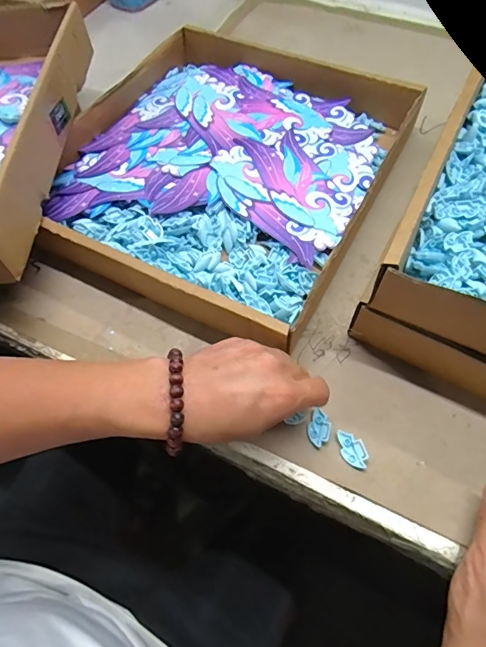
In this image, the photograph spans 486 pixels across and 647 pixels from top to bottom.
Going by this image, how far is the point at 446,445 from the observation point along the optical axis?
1.140ft

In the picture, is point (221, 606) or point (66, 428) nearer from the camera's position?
point (66, 428)

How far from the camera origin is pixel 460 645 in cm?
26.6

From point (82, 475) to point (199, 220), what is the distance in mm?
362

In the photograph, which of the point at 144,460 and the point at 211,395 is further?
the point at 144,460

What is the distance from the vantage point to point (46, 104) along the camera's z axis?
1.402ft

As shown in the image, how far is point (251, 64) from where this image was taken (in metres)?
0.569

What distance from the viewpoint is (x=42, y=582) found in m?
0.432

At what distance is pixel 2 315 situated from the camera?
425mm

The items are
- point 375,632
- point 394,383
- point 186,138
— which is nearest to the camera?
point 394,383

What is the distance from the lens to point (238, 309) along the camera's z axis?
0.351 metres

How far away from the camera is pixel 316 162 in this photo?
1.597 feet

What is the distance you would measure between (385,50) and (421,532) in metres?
0.664

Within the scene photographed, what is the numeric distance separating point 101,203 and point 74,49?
19.8 centimetres

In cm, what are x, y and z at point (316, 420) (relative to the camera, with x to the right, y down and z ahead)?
(6.2, 8.2, 35.6)

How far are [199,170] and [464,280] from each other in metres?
0.299

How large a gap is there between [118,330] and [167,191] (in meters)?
0.164

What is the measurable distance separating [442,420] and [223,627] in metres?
0.315

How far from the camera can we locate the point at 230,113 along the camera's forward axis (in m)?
0.521

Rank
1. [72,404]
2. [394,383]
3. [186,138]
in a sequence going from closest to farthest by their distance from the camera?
1. [72,404]
2. [394,383]
3. [186,138]

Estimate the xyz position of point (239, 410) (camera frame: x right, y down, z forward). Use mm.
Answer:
(-3, 57, 277)

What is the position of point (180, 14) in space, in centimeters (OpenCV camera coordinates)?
(-10.7, -52.9, 72.3)

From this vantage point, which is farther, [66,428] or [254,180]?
[254,180]
